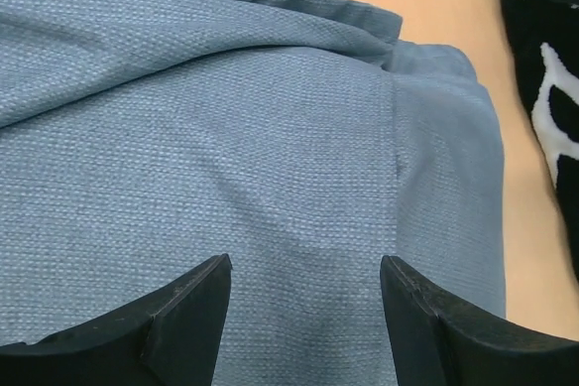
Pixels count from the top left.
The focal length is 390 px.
> Is the grey weave at <188, 121> leftward or rightward of the gripper?
left
